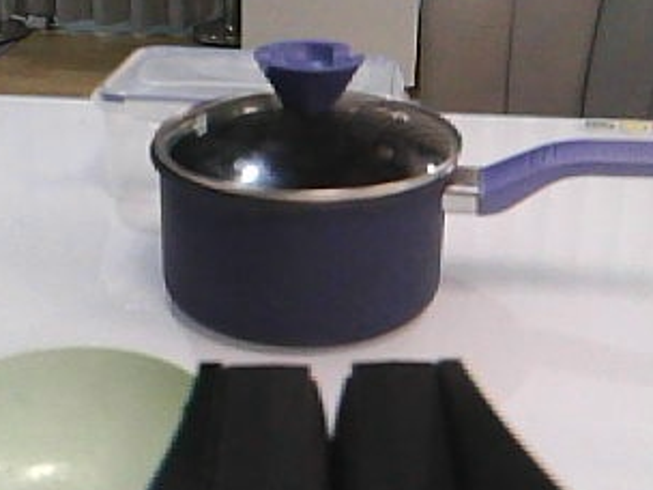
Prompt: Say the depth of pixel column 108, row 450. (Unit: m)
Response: Roughly 0.465 m

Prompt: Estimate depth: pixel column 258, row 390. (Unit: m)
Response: Roughly 0.108 m

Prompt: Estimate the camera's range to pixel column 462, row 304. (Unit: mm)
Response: Roughly 616 mm

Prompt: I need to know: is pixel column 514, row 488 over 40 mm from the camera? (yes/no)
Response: Yes

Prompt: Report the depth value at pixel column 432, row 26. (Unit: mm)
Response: Roughly 1577 mm

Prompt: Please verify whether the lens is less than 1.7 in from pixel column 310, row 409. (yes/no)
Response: No

